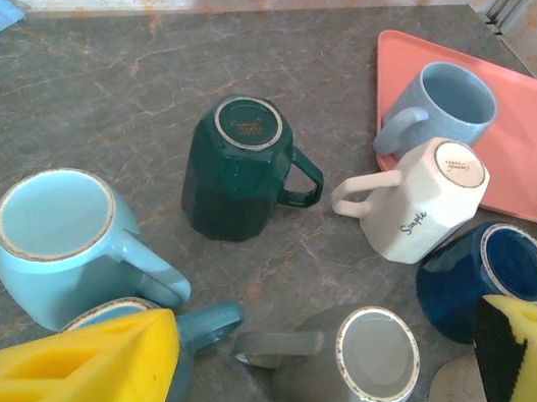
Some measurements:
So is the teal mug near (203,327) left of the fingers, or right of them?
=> Left.
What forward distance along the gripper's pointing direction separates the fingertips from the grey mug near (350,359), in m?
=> 0.085 meters.
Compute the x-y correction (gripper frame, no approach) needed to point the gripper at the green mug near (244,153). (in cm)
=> Left by 5.3 centimeters, down by 3.3 centimeters.
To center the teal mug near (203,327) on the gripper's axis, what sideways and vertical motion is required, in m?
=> Left by 0.069 meters, down by 0.109 meters.
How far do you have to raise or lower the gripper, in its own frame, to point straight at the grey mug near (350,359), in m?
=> Down by 0.120 meters.
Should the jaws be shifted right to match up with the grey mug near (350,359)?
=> Yes.
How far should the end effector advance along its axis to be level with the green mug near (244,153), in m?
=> 0.173 meters.
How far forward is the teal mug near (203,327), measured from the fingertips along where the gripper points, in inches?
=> 3.8 inches.
